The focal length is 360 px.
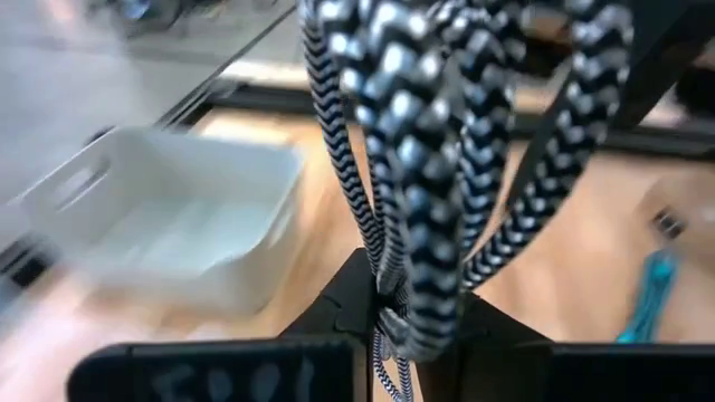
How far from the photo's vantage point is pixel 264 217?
0.362 m

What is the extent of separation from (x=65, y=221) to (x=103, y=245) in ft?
0.125

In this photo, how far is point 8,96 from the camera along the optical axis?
222.6 cm

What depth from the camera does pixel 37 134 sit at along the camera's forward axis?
195.6 cm

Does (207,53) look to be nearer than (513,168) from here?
No

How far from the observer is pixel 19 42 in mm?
2825

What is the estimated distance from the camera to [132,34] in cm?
307.5

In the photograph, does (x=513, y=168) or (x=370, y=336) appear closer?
(x=370, y=336)

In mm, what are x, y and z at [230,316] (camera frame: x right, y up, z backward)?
(-102, -88, -283)

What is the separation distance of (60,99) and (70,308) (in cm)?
266.0

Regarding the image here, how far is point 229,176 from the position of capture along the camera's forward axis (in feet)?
1.176

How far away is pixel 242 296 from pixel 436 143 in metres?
0.252

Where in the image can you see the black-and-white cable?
(419, 166)

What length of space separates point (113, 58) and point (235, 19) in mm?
1200

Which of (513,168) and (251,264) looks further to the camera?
(513,168)

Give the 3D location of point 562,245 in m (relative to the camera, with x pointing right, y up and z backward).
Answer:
(0.199, -0.040, -0.354)

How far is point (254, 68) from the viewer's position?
60.1 centimetres

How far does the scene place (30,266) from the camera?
0.989 ft
